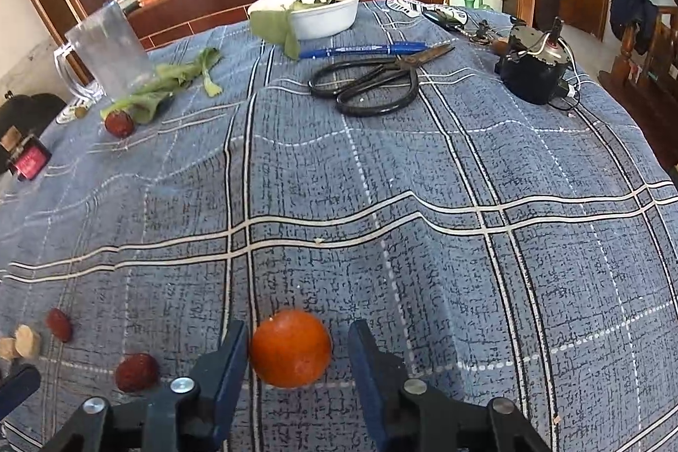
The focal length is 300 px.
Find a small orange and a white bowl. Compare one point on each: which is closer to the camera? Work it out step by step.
Small orange: pixel (290, 347), depth ≈ 10.9 cm
White bowl: pixel (315, 10), depth ≈ 24.7 cm
Comparison: 10.9 < 24.7
Closer: small orange
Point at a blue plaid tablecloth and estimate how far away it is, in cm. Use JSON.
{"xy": [448, 248], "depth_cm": 14.0}
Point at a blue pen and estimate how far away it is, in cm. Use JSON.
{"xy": [365, 49], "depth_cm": 25.2}
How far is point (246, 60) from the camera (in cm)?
30.4
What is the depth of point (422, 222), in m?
0.14
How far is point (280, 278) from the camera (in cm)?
15.0
